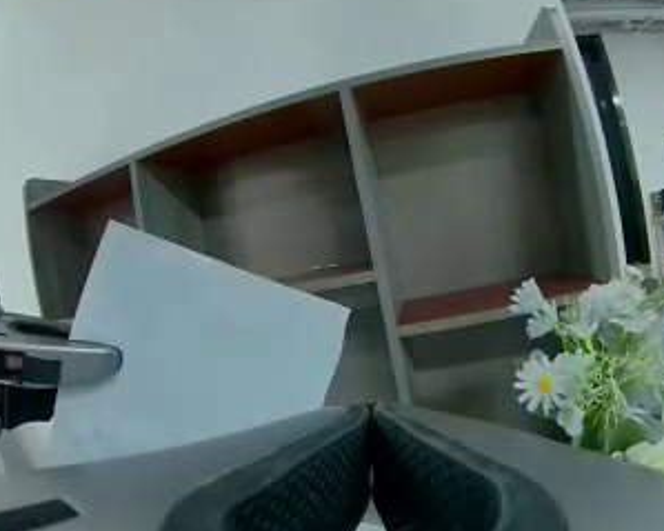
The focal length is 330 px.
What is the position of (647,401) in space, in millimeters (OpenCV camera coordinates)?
(186, 87, 143)

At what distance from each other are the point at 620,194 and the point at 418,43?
3.402 m

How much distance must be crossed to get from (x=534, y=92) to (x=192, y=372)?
524 mm

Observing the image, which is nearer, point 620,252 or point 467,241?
point 620,252

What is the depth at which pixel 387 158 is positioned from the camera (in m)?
0.463

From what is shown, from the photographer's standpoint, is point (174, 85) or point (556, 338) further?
point (174, 85)

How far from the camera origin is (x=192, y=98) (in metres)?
0.540

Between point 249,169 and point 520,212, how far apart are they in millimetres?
420

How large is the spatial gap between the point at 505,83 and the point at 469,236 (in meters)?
0.216

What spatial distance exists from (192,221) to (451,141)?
425mm

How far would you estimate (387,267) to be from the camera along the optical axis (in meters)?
0.370

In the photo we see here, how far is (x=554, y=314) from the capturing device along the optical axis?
8.03 inches

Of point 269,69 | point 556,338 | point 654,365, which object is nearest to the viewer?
point 654,365

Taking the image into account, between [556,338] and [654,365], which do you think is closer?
[654,365]

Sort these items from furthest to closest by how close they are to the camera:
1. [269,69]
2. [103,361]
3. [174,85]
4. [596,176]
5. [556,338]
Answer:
[174,85], [269,69], [596,176], [103,361], [556,338]

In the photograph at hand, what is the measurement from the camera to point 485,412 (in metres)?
0.469

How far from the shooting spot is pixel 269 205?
0.523 meters

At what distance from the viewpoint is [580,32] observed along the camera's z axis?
7.742ft

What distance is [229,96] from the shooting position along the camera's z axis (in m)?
0.519

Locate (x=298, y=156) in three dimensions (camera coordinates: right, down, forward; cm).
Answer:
(-5.3, -16.6, 50.0)

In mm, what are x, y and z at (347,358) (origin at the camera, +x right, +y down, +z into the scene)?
(23, 146, 516)

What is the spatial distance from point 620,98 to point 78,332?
405.4cm

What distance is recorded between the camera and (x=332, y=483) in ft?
0.285
